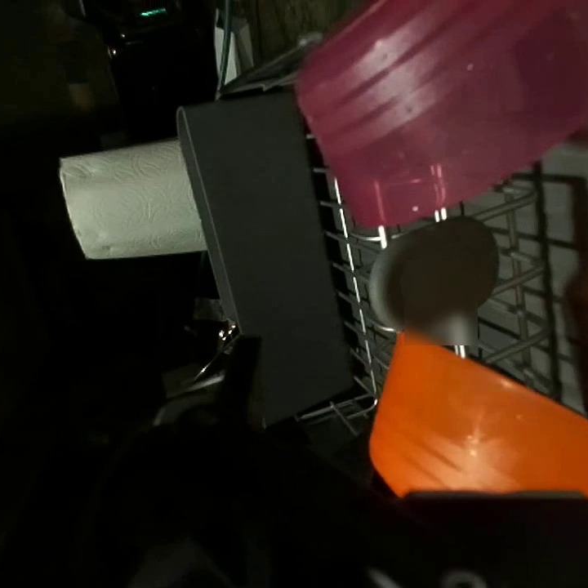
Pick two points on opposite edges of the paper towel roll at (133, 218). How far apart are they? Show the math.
True size ≈ 13.1 cm
Edges: (122, 149), (140, 256)
Apparent size = √((140 - 122)² + (256 - 149)²) = 109 px
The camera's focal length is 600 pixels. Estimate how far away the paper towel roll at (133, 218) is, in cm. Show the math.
Depth = focal length · true size / apparent size = 600 · 13.1 / 109 = 72.1 cm
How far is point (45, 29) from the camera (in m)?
1.495
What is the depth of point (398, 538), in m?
0.076
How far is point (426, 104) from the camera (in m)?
0.148
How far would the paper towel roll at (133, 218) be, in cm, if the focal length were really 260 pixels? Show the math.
Depth = focal length · true size / apparent size = 260 · 13.1 / 109 = 31.2 cm
